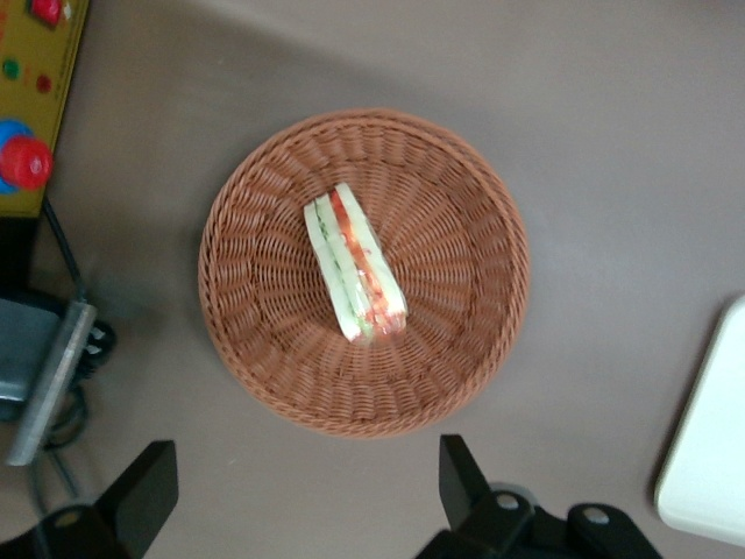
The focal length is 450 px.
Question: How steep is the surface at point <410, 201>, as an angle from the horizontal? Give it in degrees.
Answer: 6

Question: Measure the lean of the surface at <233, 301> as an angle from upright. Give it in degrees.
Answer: 30

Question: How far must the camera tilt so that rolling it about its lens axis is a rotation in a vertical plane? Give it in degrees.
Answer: 83

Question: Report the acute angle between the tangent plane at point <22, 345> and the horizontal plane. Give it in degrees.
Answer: 17

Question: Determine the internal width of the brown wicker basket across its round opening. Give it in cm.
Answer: 27.6

